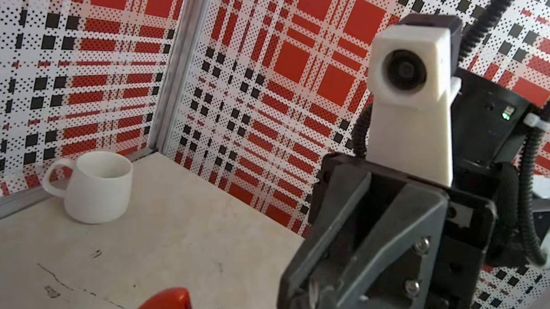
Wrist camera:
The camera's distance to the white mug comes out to 493 mm.
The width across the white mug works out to 145 mm.
